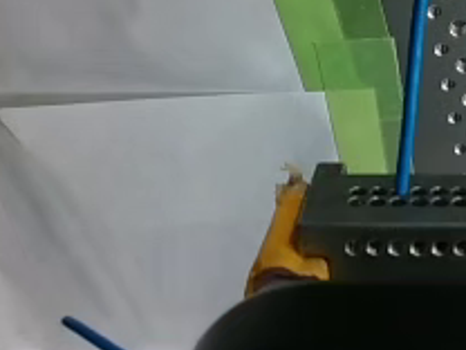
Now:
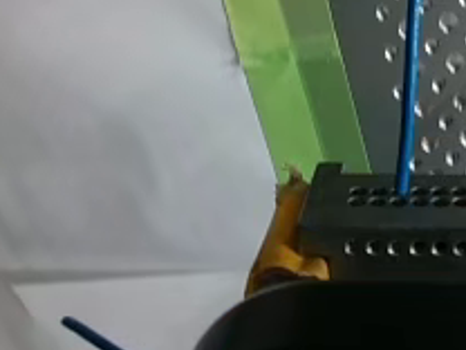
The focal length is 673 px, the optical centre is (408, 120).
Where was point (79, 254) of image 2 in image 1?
[63, 78]
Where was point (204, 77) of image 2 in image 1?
out of view
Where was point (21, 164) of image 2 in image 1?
out of view
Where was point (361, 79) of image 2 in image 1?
out of view
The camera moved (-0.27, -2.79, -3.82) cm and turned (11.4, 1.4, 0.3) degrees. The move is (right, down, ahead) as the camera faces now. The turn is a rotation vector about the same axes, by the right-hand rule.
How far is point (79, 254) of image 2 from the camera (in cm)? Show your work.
Same point in image 1: (63, 78)
Lens distortion: small
With the camera's turn undone = (63, 78) rotated by (-11.4, -1.4, -0.3) degrees = (39, 215)
Parallax in x = 39 - 79 = -40 px
Pixels from centre = 39 - 408 = -369 px
Depth = (focal length × move right - pixels from centre × move ahead) / parallax = (673 × (-0.27) - (-369) × (-3.82)) / (-40) = (-181.71 - 1409.58) / (-40) = -1591.29 / (-40) = 39.8 cm
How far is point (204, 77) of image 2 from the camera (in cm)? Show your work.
Same point in image 1: out of view, so can't triangulate
Estimated depth ≈ 34.2 cm
